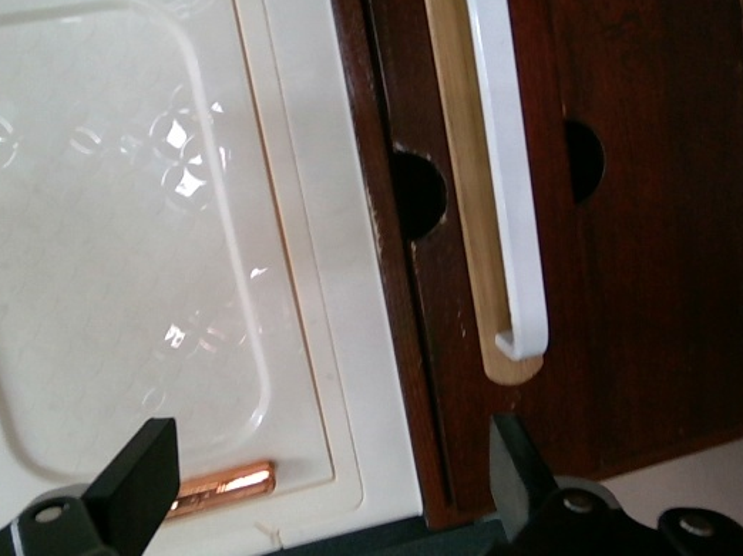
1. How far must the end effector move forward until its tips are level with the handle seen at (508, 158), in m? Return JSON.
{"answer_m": 0.064}
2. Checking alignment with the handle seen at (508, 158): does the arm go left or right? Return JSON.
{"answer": "right"}
